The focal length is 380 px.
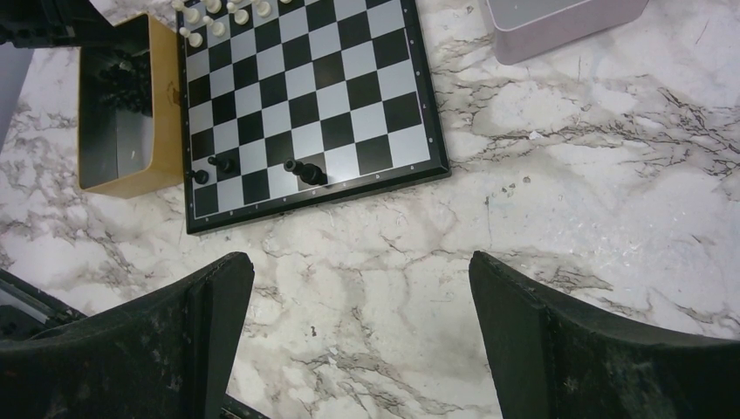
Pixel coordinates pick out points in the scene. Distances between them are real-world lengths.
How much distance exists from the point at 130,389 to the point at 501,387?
0.097m

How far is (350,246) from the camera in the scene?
1.153 ft

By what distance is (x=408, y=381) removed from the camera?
31.7 cm

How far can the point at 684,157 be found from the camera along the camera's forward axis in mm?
271

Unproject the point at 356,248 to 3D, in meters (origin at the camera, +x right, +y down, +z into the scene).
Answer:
(-0.014, 0.033, 0.349)

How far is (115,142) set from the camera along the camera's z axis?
47.2 cm

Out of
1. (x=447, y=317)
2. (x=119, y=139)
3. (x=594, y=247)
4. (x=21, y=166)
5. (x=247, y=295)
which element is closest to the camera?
(x=247, y=295)

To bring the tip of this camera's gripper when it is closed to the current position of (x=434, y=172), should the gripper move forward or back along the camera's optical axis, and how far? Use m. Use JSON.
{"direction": "forward", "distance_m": 0.168}

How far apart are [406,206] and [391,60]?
0.438 ft

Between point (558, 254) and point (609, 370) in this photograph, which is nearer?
point (609, 370)

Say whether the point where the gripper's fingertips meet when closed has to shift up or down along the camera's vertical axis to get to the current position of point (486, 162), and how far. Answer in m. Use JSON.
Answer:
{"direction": "up", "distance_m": 0.060}

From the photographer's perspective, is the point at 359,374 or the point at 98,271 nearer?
the point at 359,374

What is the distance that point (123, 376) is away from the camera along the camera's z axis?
7.3 centimetres

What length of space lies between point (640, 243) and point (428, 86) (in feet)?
0.674

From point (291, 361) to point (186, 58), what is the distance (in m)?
0.357

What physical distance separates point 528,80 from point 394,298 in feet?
0.713

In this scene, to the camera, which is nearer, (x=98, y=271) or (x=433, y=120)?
(x=433, y=120)

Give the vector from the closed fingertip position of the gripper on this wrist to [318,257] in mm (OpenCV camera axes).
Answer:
(-45, 24, 212)

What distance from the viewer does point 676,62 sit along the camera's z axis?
0.920 ft

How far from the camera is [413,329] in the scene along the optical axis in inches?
12.66

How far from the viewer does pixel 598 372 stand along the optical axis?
0.208 feet

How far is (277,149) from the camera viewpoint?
1.224ft

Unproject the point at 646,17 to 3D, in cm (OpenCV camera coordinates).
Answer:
(21.4, -15.2, 29.1)

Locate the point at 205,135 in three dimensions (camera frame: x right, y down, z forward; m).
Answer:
(-0.180, -0.083, 0.409)

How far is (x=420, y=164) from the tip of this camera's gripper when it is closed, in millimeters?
188

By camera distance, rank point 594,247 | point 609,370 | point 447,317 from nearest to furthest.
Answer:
point 609,370 < point 594,247 < point 447,317

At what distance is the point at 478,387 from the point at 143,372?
0.276m
